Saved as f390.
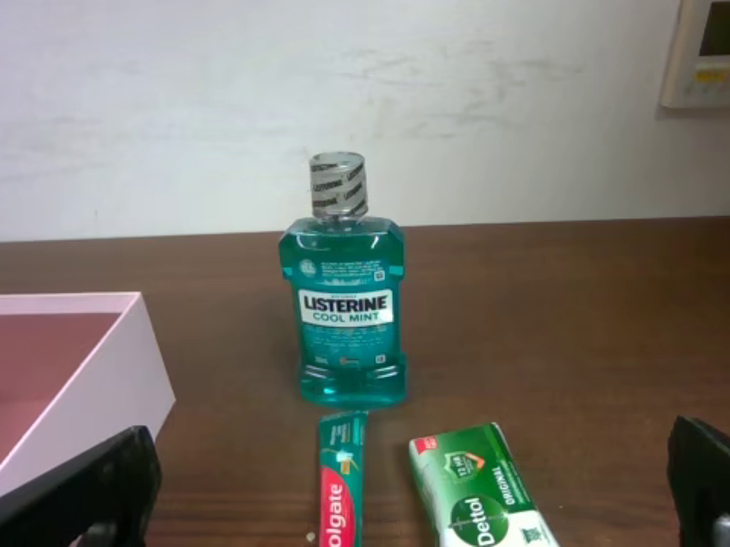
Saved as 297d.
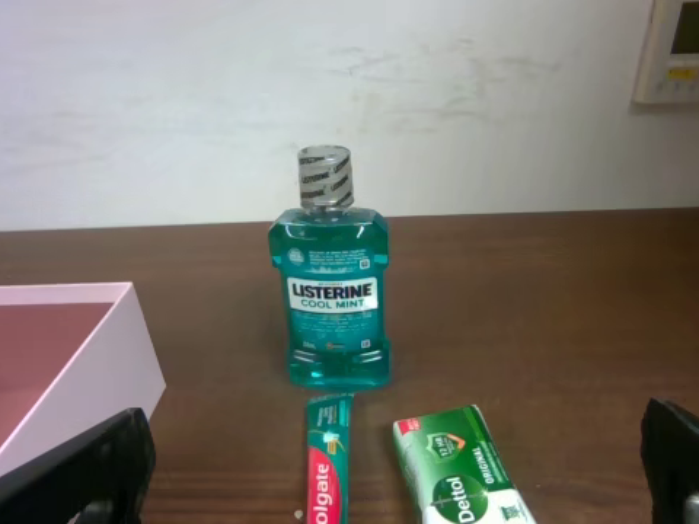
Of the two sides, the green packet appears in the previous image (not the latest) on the right.
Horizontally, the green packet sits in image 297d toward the right.
